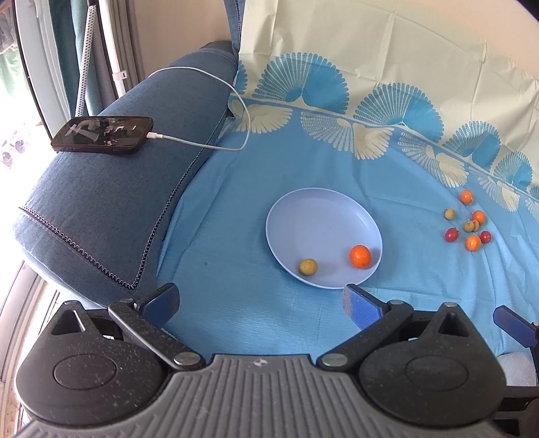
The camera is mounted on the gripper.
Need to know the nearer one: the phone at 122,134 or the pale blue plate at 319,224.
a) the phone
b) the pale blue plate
a

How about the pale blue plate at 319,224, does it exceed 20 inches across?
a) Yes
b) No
b

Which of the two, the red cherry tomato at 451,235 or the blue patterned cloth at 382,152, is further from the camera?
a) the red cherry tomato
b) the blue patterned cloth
b

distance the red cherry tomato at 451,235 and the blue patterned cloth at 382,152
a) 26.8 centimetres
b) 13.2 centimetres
a

